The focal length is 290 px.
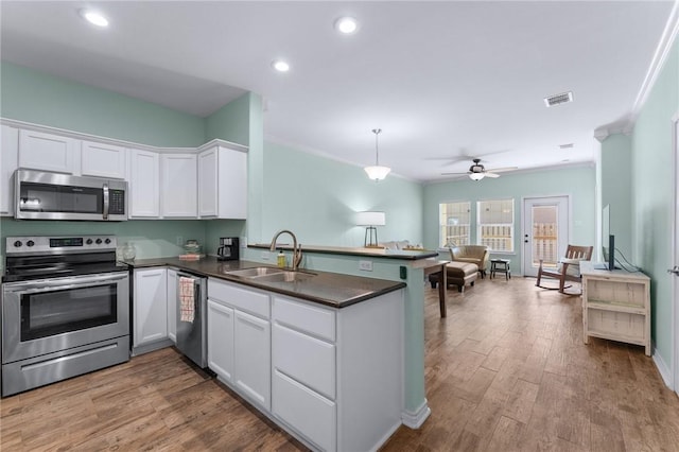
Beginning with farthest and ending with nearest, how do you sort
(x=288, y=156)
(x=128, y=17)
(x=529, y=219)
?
(x=529, y=219) → (x=288, y=156) → (x=128, y=17)

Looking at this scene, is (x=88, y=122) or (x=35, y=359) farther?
(x=88, y=122)

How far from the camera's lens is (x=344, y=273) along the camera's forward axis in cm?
222

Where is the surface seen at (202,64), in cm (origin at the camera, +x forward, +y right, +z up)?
(261, -123, 145)

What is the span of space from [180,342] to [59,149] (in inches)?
80.5

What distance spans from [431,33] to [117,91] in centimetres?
323

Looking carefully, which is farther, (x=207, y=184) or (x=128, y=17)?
(x=207, y=184)

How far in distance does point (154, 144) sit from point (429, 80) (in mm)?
3150

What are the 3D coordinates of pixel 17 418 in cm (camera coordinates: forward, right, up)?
(193, -214, -128)

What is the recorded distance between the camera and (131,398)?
215 centimetres

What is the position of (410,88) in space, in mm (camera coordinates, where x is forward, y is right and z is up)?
(3029, 737, 1435)

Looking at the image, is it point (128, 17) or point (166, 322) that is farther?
point (166, 322)

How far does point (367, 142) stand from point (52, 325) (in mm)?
4409

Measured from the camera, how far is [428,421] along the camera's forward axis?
190cm

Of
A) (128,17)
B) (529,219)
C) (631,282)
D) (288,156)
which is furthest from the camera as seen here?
(529,219)

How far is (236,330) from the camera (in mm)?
2096

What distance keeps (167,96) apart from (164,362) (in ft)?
9.15

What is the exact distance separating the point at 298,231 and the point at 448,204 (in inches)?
212

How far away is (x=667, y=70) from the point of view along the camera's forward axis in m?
2.34

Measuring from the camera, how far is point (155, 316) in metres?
2.88

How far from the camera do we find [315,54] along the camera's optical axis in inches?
96.7

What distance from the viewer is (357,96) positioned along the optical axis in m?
3.22

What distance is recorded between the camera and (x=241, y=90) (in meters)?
3.12
